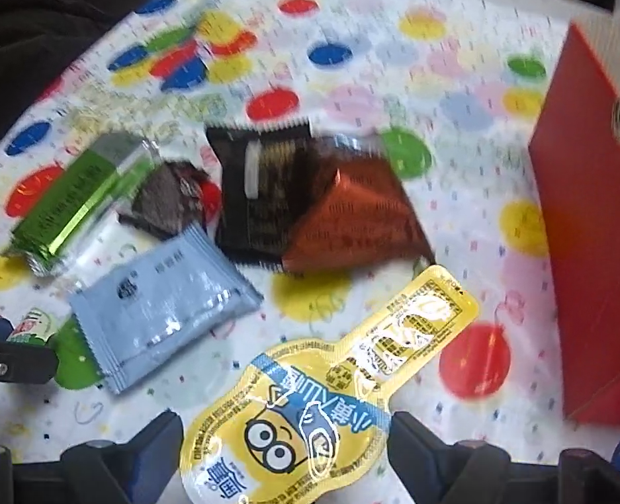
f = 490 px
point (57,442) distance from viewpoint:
20.2 cm
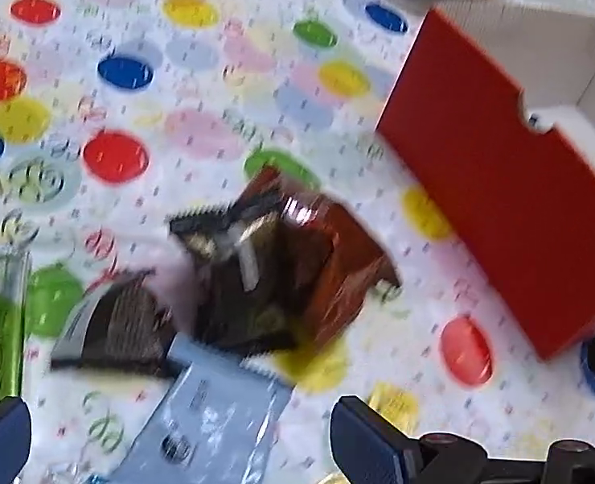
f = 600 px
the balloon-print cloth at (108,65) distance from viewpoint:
40.2 cm
